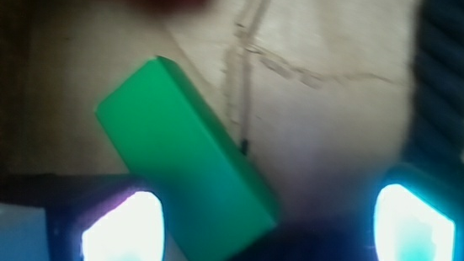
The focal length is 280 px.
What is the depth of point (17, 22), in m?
0.100
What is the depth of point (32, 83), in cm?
10.3
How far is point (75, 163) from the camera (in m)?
0.104
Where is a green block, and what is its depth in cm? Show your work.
Pixel: (167, 135)
Edge pixels: (130, 77), (244, 247)
Span in pixels = sqrt((244 - 130)^2 + (247 - 77)^2) = 205 px
Physical span: about 6.0 cm
Distance = focal length * physical span / span in pixels = 280 * 6.0 / 205 = 8.2 cm
